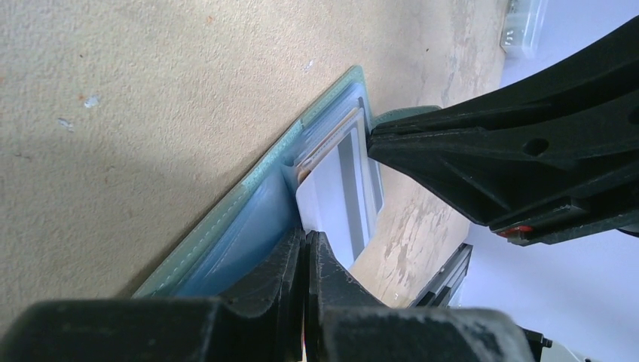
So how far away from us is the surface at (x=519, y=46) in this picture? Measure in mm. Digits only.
518
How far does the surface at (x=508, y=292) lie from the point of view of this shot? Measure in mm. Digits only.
693
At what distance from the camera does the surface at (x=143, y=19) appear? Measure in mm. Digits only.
88
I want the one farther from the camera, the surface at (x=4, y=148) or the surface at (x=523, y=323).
surface at (x=523, y=323)
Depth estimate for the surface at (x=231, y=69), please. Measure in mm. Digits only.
115
